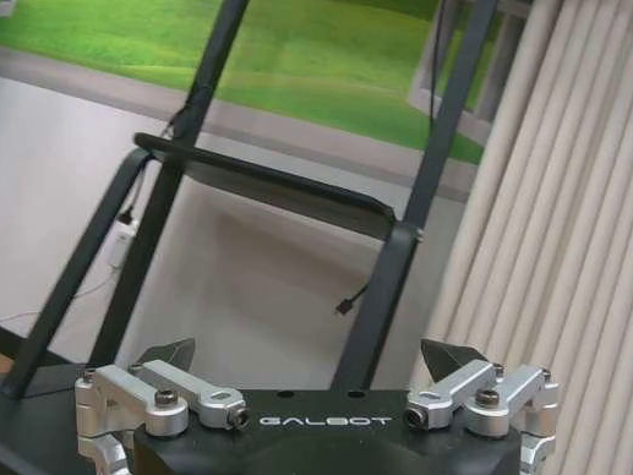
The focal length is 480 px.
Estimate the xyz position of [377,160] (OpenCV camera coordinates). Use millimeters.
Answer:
(132, -166, 1059)

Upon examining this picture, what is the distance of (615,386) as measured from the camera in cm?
77.3

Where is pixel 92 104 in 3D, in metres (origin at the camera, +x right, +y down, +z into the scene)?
(-0.593, -0.352, 1.234)

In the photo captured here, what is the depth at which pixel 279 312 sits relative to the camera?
105.2cm

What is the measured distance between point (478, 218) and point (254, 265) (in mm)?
485

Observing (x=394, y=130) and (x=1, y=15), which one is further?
(x=1, y=15)

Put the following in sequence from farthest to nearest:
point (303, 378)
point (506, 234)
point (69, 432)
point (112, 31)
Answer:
point (112, 31), point (303, 378), point (506, 234), point (69, 432)

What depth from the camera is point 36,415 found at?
2.478ft

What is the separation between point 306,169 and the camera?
108.7cm

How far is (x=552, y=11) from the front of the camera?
3.003 feet

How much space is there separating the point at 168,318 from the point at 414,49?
828 millimetres

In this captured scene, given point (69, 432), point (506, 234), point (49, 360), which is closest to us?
point (69, 432)

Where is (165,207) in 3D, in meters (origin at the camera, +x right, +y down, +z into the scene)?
(-0.326, -0.065, 1.022)

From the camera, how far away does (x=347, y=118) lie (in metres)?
1.09

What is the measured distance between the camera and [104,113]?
122.2cm

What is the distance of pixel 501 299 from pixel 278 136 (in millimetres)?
597

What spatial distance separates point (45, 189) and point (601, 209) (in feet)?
4.12

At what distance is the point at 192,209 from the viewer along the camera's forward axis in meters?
1.13

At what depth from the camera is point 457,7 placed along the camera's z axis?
42.39 inches

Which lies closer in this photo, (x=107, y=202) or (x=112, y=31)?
(x=107, y=202)

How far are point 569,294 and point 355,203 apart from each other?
1.277 ft

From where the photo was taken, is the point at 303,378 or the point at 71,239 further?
the point at 71,239

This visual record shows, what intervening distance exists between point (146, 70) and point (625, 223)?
43.43 inches
